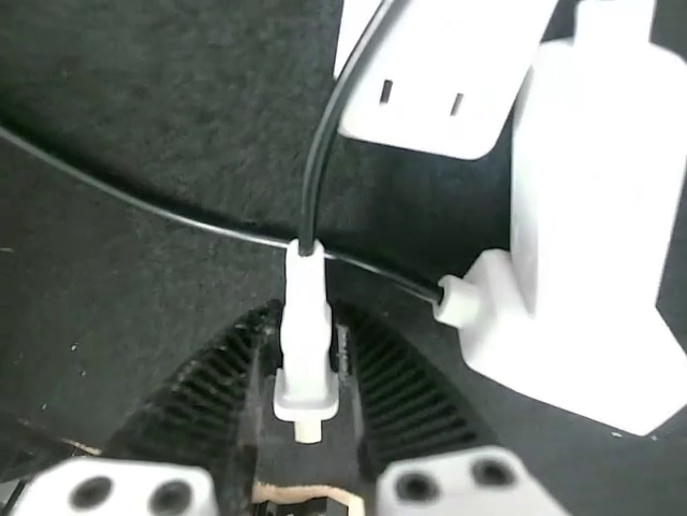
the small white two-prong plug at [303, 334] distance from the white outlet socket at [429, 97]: 5.8 cm.
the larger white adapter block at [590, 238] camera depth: 8.5 cm.
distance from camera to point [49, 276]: 13.9 cm.
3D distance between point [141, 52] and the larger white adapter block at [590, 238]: 9.3 cm.
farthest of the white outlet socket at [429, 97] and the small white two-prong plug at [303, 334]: The small white two-prong plug.
